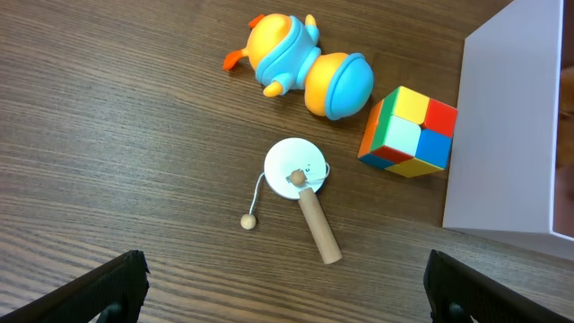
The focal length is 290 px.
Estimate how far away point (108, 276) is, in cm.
7.5
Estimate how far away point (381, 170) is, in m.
0.254
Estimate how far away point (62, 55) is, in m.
0.235
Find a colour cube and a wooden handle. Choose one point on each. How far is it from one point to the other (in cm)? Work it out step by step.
Colour cube: pixel (407, 139), depth ≈ 20.9 cm
Wooden handle: pixel (311, 209), depth ≈ 22.4 cm
Difference across the image ≈ 8.6 cm
Depth difference = 22.4 - 20.9 = 1.5 cm
Distance = √(difference across the image² + depth difference²) = √(8.6² + 1.5²) = 8.7 cm
